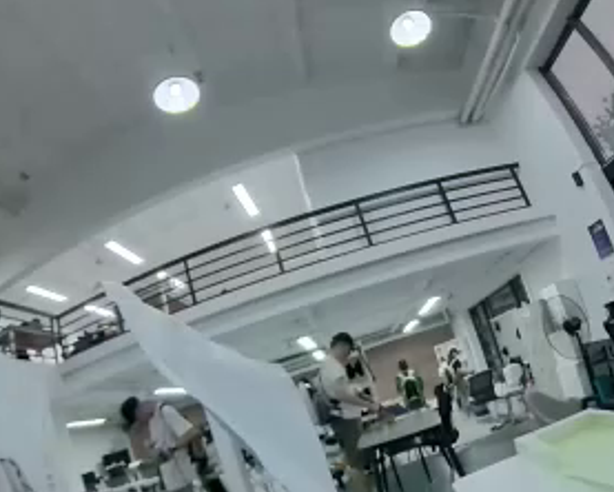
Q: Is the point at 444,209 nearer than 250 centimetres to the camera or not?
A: No.
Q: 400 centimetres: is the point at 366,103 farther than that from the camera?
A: Yes.
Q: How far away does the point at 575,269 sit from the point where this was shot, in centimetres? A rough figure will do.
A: 386 centimetres.
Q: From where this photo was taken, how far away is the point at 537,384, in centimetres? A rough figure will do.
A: 422 centimetres.
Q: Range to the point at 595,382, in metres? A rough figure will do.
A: 2.79 metres.
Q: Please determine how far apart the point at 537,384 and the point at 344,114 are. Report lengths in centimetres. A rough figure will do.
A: 521 centimetres.
